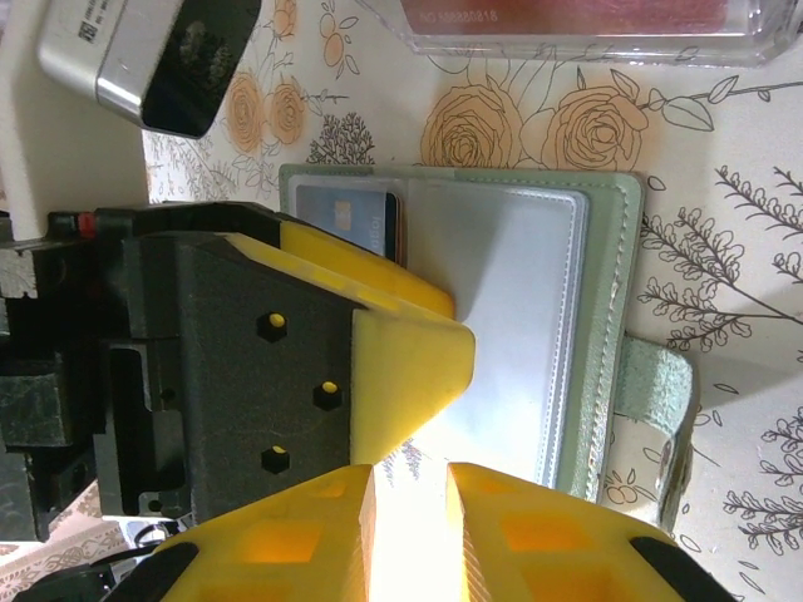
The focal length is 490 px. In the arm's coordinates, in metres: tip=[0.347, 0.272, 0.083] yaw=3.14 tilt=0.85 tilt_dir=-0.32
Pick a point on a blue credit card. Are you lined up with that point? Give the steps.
Blue credit card: pixel (360, 216)
Where the gripper would land if lowered vertically: (575, 395)
Error right in the image ~ -0.086 m
Error up in the image ~ 0.048 m
Image right, in the arm's axes = (cos(yaw), sin(yaw)) = (cos(3.14), sin(3.14)) = (-1.000, 0.002)
Image up, in the arm's axes = (-sin(yaw), cos(yaw)) = (-0.002, -1.000)
Move = error right * image right + error up * image up = -0.086 * (-1.000, 0.002) + 0.048 * (-0.002, -1.000) = (0.086, -0.048) m
Goal = tip + move = (0.347, 0.272) + (0.086, -0.048) = (0.433, 0.224) m
Distance to move = sqrt(0.086**2 + (-0.048)**2) = 0.098 m
Lined up (within 0.02 m)? 0.098 >= 0.02, so no
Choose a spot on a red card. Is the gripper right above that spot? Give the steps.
Red card: pixel (433, 18)
Where the gripper would land if lowered vertically: (575, 395)
Error right in the image ~ -0.042 m
Error up in the image ~ 0.104 m
Image right, in the arm's axes = (cos(yaw), sin(yaw)) = (cos(3.14), sin(3.14)) = (-1.000, 0.002)
Image up, in the arm's axes = (-sin(yaw), cos(yaw)) = (-0.002, -1.000)
Move = error right * image right + error up * image up = -0.042 * (-1.000, 0.002) + 0.104 * (-0.002, -1.000) = (0.042, -0.104) m
Goal = tip + move = (0.347, 0.272) + (0.042, -0.104) = (0.389, 0.168) m
Distance to move = sqrt(0.042**2 + (-0.104)**2) = 0.112 m
Lined up (within 0.02 m)? 0.112 >= 0.02, so no
